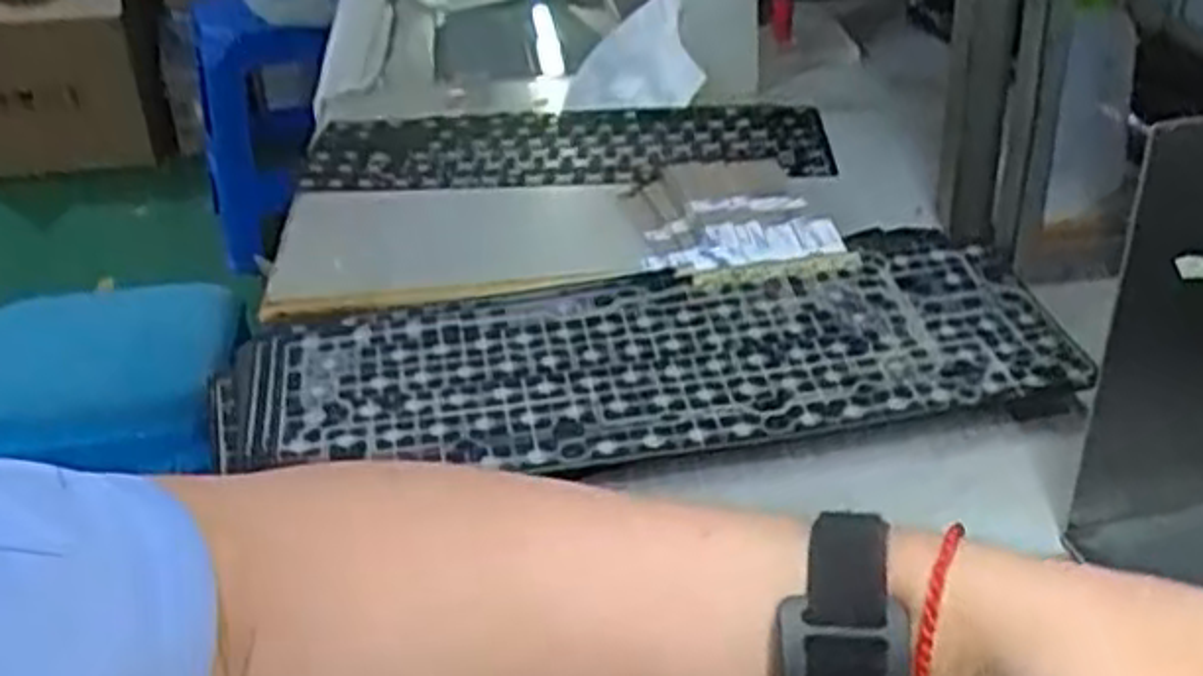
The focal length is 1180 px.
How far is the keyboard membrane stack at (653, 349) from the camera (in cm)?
52.7
